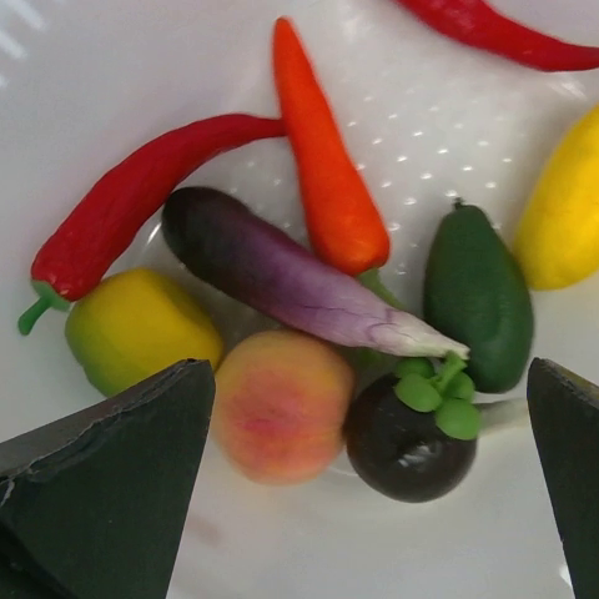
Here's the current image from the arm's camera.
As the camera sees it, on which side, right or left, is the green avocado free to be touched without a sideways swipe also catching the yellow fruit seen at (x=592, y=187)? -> left
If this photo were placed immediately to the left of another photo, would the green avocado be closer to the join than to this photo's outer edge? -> yes
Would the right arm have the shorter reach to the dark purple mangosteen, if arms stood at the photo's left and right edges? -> yes
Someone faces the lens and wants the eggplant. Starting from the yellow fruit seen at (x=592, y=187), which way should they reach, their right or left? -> right
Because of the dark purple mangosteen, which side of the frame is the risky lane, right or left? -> right
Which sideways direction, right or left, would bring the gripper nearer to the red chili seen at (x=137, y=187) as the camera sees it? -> left
